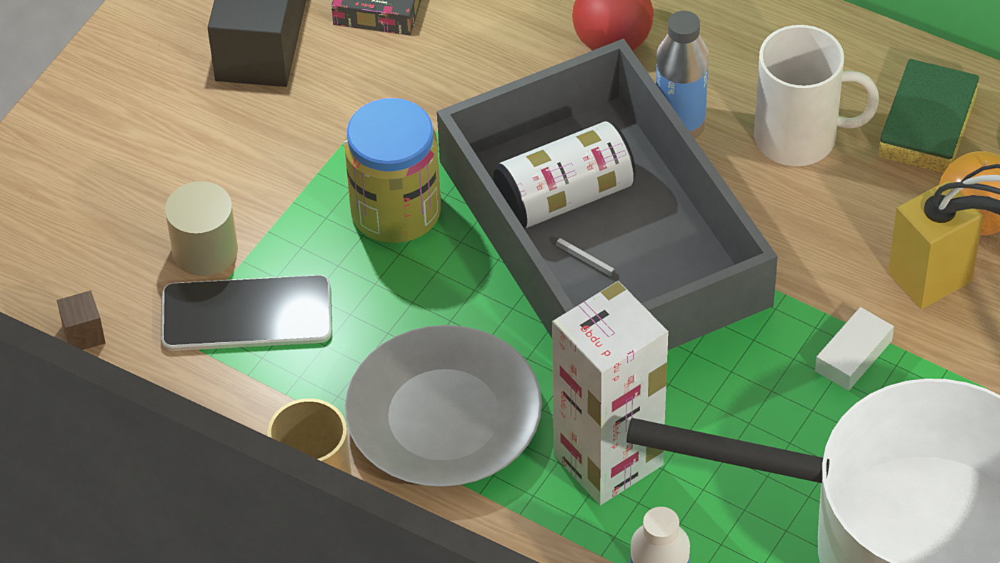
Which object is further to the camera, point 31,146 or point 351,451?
point 31,146

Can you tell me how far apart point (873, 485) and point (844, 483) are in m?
0.027

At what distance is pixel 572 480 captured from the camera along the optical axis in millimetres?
2706

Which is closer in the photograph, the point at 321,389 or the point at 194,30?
the point at 321,389

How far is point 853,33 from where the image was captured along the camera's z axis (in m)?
3.024

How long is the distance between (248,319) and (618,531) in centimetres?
41.0

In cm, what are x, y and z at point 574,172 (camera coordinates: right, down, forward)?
(7.0, -10.2, 284.2)

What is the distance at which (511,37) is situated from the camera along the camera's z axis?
119.33 inches

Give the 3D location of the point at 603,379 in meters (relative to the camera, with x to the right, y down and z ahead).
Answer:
(0.086, 0.082, 2.537)

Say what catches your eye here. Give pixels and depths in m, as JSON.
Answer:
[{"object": "plate", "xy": [443, 405], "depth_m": 2.753}, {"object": "bottle", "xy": [684, 70], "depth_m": 2.861}]

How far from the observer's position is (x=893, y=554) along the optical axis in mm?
2647

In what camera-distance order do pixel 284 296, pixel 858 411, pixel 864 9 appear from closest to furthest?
pixel 858 411
pixel 284 296
pixel 864 9

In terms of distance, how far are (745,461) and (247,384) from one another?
489 millimetres

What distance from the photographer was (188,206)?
2823 millimetres

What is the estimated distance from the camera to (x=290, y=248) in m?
2.872

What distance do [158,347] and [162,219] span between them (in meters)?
0.152

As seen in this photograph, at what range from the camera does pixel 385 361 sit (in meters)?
2.771

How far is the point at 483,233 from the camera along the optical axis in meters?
2.879
